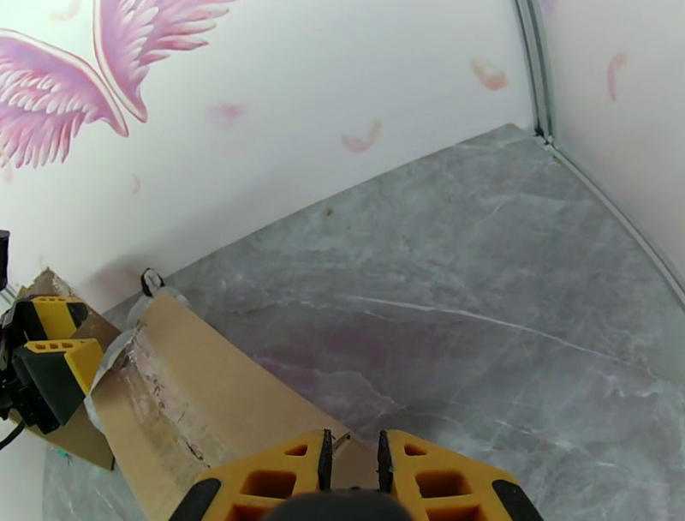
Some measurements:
The estimated depth of the surface at x=431, y=450 from the camera is 75 millimeters.
The estimated depth of the surface at x=354, y=36 from the camera is 415 millimeters.
The estimated depth of the surface at x=263, y=292 from the camera is 491 millimeters.
The estimated depth of the surface at x=279, y=488 from the camera is 71 millimeters.
The estimated depth of the surface at x=458, y=347 from the camera is 332 millimeters.
The estimated depth of the surface at x=451, y=161 from the camera is 523 millimeters.
The depth of the surface at x=421, y=231 is 452 millimeters.
